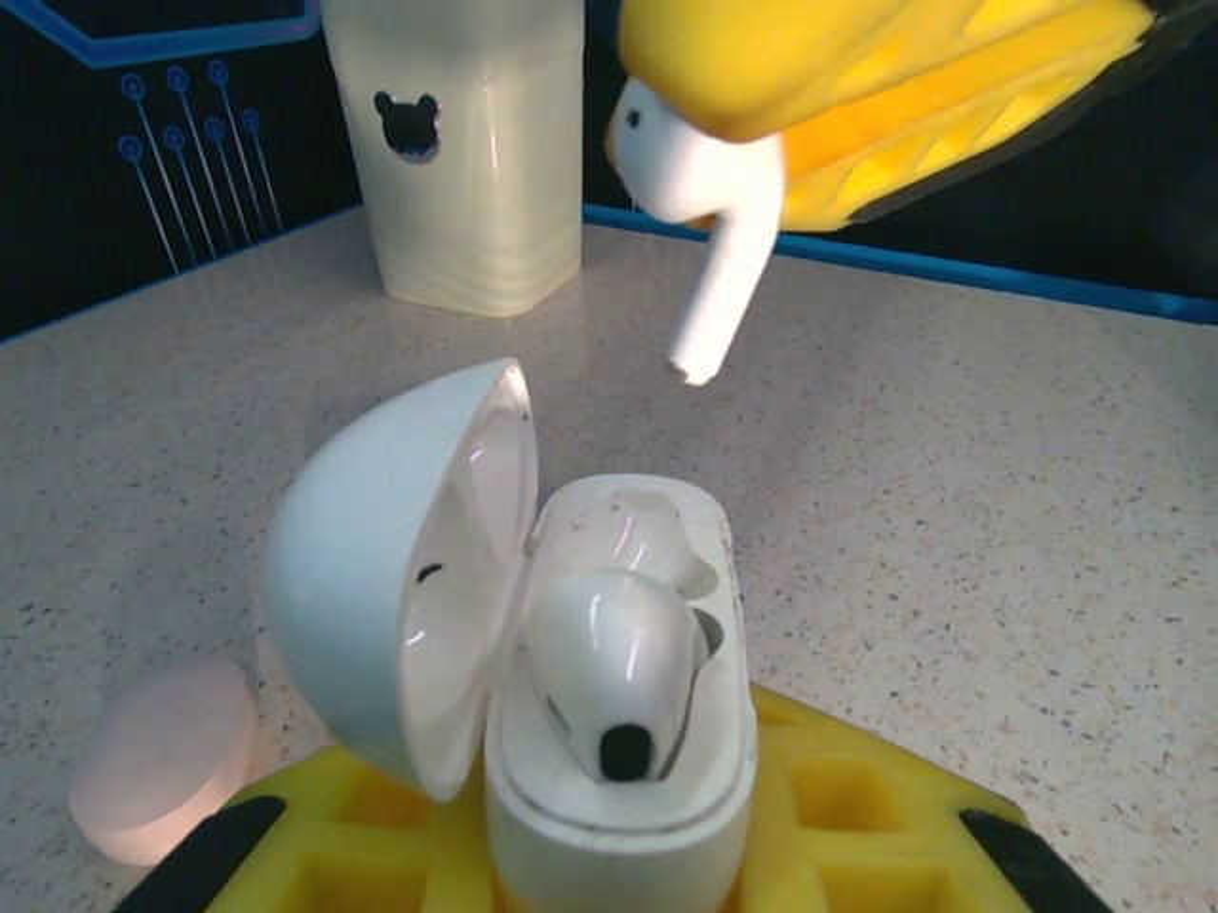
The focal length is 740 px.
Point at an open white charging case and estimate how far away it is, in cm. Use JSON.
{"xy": [571, 818], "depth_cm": 4.7}
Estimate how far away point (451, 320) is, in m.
0.49
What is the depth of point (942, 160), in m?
0.10
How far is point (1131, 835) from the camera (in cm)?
20.7
